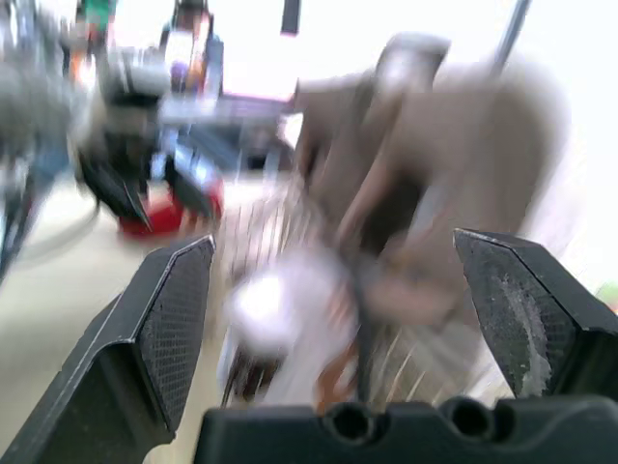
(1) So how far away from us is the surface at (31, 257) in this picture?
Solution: approximately 0.474 m
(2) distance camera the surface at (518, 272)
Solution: approximately 0.074 m
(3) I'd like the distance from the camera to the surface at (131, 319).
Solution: approximately 0.063 m
